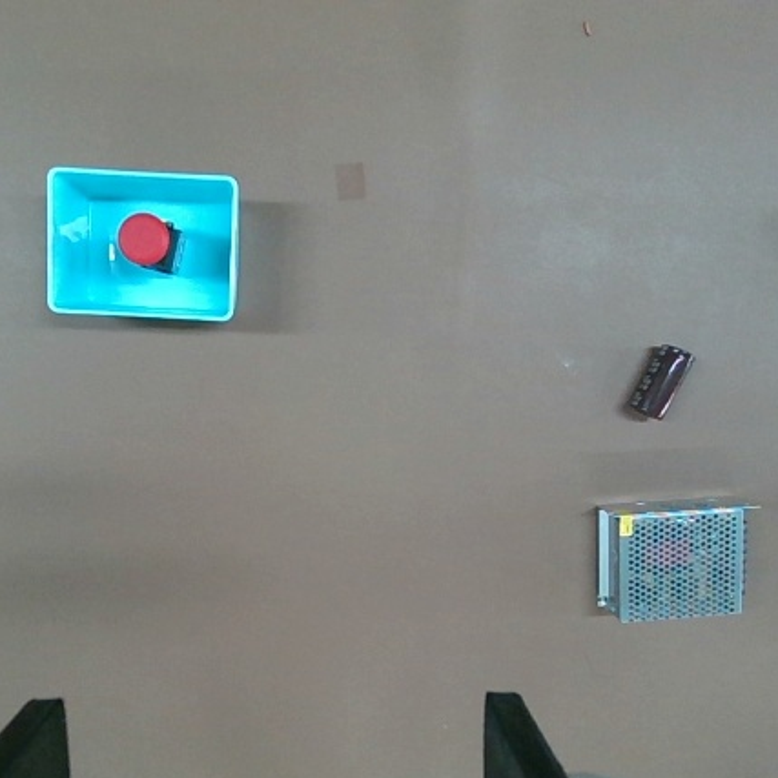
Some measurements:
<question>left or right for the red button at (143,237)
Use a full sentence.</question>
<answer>In the photo, the red button at (143,237) is found to the left of the gripper.</answer>
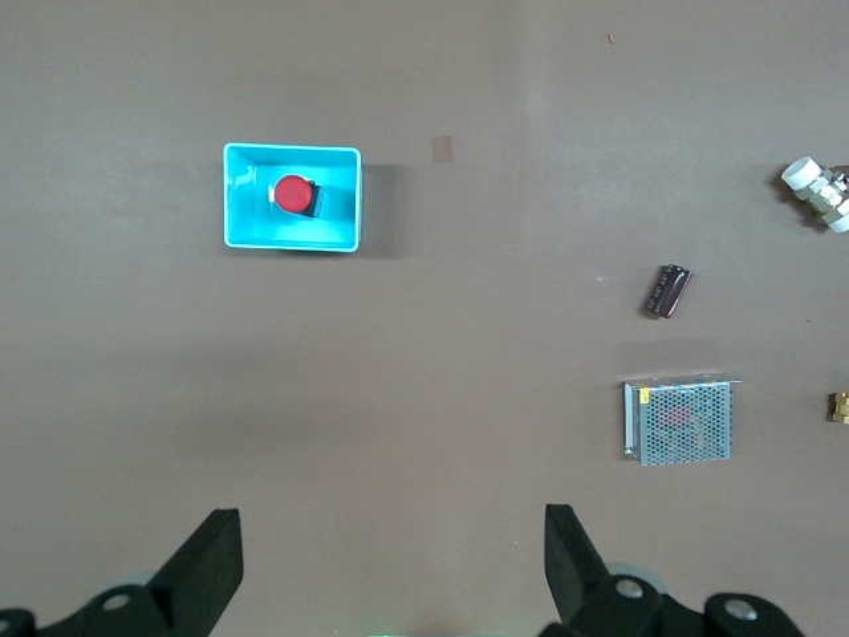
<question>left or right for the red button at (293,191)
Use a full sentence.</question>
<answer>In the photo, the red button at (293,191) is found to the left of the gripper.</answer>
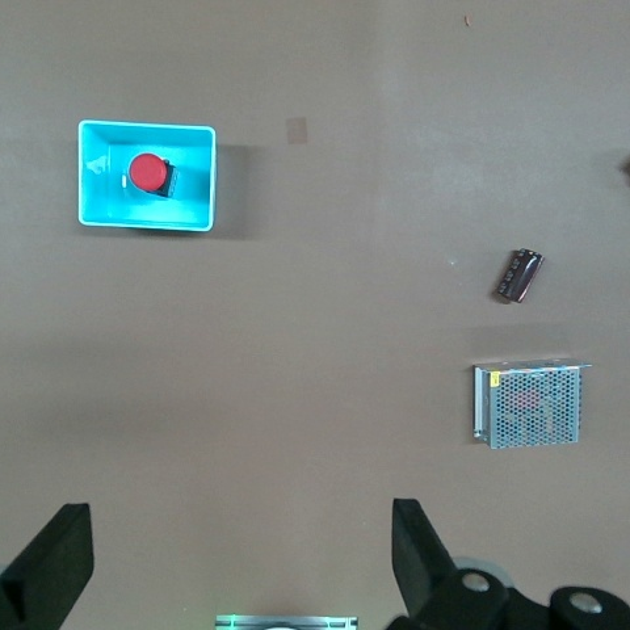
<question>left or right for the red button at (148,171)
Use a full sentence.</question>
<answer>In the photo, the red button at (148,171) is found to the left of the gripper.</answer>
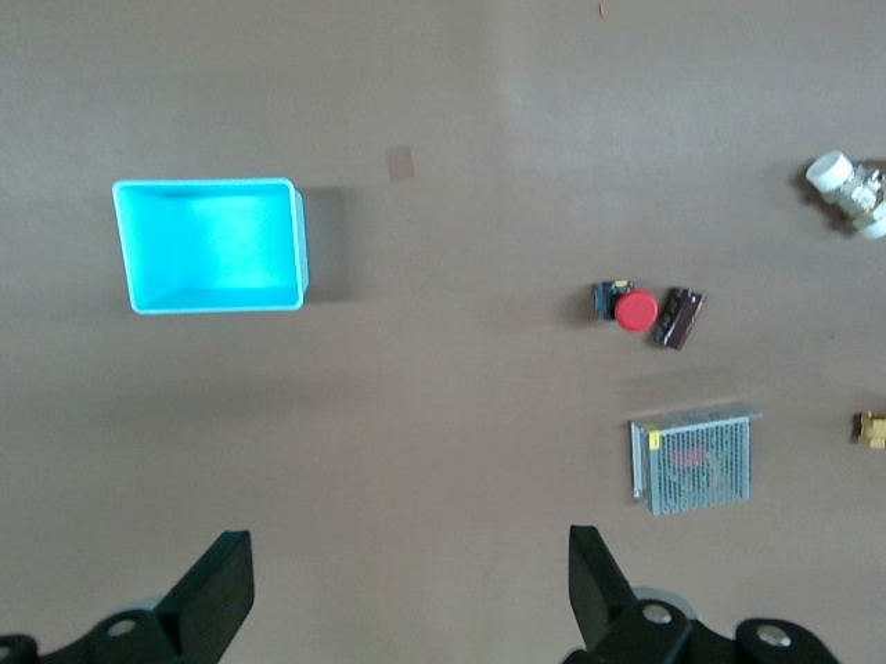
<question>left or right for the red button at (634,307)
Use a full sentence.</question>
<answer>In the photo, the red button at (634,307) is found to the right of the gripper.</answer>
